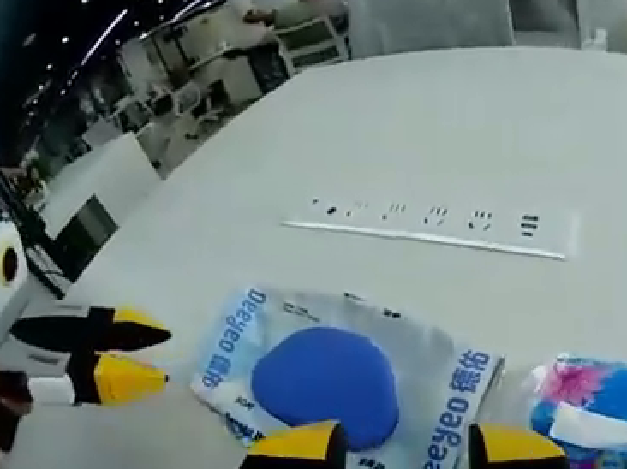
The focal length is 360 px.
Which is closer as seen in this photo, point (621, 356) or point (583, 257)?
point (621, 356)

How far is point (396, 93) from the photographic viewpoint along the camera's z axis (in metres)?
0.594

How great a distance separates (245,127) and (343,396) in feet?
2.210

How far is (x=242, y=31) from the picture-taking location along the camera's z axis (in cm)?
293.2

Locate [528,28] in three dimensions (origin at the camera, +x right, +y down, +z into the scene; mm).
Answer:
(856, -936, 1186)

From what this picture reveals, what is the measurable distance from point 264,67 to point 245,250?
346.8cm

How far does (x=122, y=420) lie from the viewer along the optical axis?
29.5 centimetres

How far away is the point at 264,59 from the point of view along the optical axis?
3.290m

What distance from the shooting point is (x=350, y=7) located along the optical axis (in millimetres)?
906

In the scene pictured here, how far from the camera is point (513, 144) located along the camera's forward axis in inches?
14.06

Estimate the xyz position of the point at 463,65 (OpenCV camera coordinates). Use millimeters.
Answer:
(271, -337, 609)

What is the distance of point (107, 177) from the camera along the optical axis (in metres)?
1.756

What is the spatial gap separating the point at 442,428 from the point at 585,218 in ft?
0.714

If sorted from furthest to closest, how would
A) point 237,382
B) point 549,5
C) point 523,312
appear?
point 549,5 > point 237,382 > point 523,312

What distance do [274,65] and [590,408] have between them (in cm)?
370.2

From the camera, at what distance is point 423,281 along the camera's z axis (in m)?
0.269

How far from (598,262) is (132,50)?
20.212 feet

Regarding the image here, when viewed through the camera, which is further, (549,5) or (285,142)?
(549,5)

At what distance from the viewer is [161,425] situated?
0.890 ft

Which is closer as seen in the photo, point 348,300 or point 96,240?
point 348,300

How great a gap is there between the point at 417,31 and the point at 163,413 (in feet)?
3.225

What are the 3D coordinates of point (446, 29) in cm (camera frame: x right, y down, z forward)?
(31.0, -54.6, 79.4)

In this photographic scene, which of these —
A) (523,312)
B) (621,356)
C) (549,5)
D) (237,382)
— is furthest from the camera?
(549,5)
